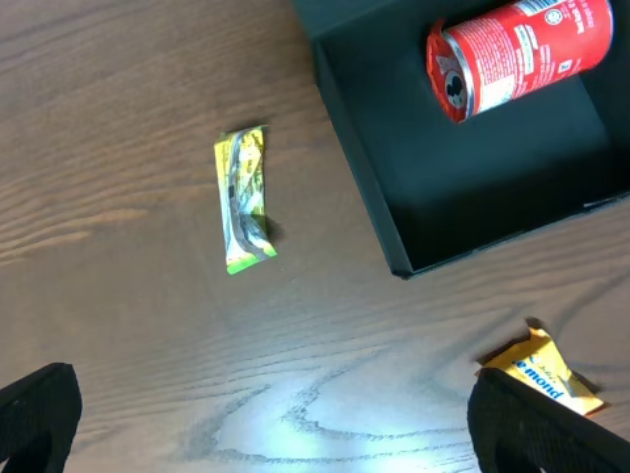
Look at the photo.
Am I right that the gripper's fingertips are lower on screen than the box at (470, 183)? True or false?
true
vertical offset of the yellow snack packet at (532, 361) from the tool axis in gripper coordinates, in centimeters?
15.0 centimeters down
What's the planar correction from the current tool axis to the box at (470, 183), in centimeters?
16.4 centimeters to the right; 4.2 centimeters down
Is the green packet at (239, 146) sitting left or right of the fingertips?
left
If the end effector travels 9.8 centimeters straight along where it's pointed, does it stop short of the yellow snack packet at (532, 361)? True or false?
true
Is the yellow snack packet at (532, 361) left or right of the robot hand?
right
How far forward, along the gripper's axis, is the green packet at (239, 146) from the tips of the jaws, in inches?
11.0 inches
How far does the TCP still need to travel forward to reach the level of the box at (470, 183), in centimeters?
26.3 centimeters
